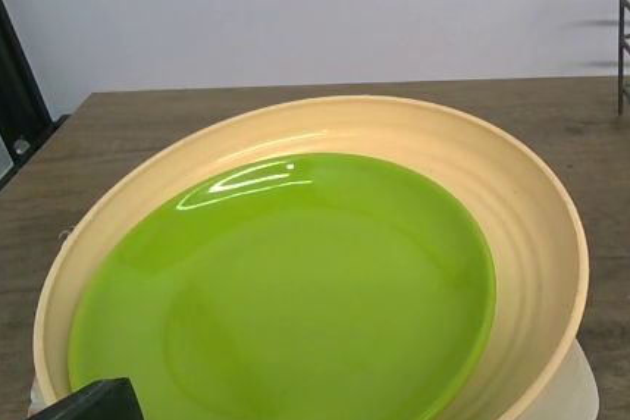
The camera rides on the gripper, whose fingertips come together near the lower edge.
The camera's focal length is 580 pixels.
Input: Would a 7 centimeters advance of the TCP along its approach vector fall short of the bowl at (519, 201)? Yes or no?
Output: Yes.
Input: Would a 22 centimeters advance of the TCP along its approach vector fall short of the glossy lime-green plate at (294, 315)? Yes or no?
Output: No.
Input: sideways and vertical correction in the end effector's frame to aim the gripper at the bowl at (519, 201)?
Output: Right by 4.7 centimeters / down by 2.7 centimeters.
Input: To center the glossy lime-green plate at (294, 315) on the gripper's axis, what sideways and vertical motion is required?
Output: Left by 4.1 centimeters / down by 5.7 centimeters.
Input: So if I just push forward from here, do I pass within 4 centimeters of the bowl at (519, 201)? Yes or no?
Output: No.
